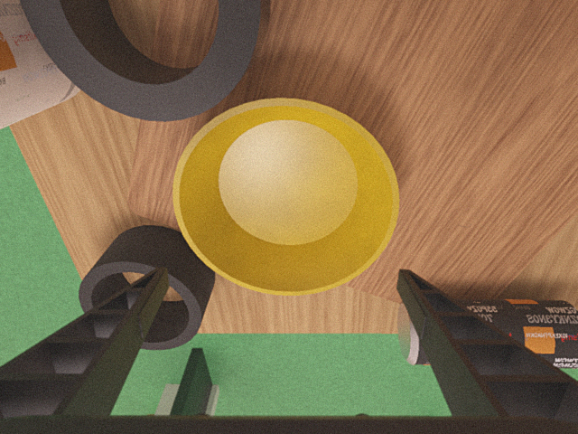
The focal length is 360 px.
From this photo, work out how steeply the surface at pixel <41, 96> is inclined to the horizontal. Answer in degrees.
90 degrees

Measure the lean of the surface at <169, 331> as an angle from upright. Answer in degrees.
0 degrees

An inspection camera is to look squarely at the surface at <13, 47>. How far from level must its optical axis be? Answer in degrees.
0 degrees

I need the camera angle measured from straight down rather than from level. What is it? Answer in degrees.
32 degrees

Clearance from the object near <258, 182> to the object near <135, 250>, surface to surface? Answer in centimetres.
2.1 centimeters

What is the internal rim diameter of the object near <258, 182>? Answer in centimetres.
13.9 centimeters

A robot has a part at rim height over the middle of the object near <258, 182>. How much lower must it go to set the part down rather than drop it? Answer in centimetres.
3.4 centimeters

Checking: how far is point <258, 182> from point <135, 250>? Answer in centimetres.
10.4 centimeters

